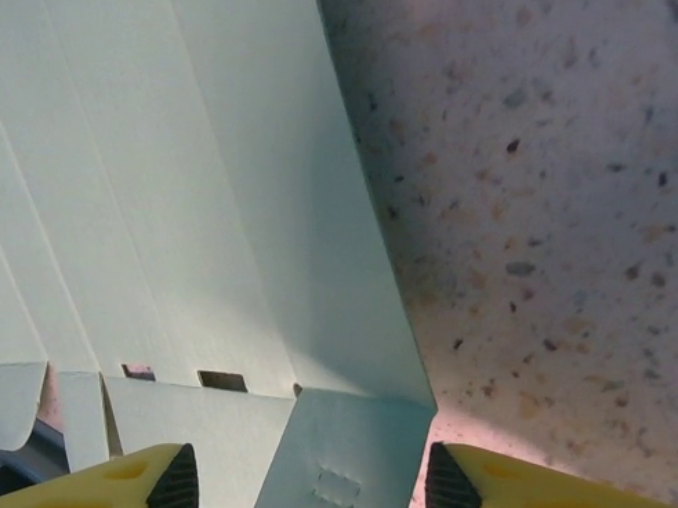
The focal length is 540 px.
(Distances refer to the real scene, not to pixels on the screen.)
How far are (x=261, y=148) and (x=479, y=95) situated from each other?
0.047m

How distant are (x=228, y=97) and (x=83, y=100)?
0.054m

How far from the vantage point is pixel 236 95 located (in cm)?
11.2

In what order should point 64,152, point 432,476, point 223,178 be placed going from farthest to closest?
point 64,152, point 223,178, point 432,476

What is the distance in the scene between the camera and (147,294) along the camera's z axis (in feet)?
0.504

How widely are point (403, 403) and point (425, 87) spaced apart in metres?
0.057

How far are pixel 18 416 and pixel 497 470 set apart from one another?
21.5 cm

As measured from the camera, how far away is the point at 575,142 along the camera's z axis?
0.265 feet

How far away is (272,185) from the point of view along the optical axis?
114mm

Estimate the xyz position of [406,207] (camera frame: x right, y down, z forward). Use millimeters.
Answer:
(12, -8, 99)

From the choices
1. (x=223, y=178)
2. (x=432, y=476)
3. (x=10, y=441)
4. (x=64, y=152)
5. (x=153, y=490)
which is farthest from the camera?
(x=10, y=441)

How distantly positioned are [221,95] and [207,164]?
0.017 metres

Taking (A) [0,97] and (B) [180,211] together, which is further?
(A) [0,97]

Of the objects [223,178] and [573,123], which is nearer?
[573,123]

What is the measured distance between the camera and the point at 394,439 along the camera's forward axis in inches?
3.89

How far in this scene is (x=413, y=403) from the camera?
3.99 inches

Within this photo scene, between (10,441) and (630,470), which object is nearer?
(630,470)

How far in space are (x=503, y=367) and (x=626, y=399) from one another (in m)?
0.020

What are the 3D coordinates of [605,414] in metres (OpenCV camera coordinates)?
(0.044, 0.027, 0.091)

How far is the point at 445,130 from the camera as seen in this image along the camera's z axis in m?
0.091

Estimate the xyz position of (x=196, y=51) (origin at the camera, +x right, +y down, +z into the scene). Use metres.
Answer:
(-0.030, -0.043, 0.115)

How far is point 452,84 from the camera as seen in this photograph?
0.288 feet

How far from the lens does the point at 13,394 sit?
22.3cm
